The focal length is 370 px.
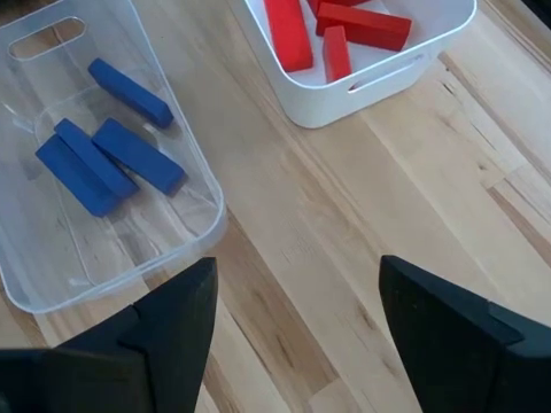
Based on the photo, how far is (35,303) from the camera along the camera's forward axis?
289 mm

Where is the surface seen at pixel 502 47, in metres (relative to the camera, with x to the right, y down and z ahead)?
(0.198, -0.139, 0.328)

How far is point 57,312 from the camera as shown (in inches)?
11.31

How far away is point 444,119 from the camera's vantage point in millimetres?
314

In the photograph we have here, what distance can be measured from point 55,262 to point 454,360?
0.309 m

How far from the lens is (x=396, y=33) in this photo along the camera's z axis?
30.5 centimetres

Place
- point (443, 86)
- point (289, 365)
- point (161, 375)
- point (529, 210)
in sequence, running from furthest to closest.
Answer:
point (443, 86)
point (529, 210)
point (289, 365)
point (161, 375)

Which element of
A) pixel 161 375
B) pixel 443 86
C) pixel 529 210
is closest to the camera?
pixel 161 375

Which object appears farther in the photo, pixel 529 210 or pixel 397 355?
pixel 529 210

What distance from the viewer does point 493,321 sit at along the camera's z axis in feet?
0.220

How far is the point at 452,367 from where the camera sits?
0.235 feet

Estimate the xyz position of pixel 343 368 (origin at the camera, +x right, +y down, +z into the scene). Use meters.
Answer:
(0.050, 0.120, 0.275)

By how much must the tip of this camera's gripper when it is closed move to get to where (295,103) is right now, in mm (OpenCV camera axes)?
(6, -94, 163)

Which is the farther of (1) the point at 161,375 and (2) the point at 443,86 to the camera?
(2) the point at 443,86

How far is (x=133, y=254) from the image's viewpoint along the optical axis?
296 mm

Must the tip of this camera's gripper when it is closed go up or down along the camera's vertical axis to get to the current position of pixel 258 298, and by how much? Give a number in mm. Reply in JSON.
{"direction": "down", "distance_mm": 52}

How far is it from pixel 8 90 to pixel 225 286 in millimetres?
266

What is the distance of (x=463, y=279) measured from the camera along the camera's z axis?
28.6 centimetres

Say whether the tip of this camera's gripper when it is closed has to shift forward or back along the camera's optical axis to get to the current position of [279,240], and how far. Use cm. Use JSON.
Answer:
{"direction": "forward", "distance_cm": 18.7}

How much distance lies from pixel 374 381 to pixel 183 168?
0.713 ft

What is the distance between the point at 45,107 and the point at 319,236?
266mm

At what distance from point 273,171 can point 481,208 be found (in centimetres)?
16.8

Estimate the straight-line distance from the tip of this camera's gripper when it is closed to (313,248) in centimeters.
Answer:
18.7

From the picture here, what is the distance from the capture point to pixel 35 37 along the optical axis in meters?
0.339

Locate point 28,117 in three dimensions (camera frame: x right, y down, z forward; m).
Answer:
(-0.219, -0.079, 0.324)

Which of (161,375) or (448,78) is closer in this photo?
(161,375)

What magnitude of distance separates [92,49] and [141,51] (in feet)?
0.152
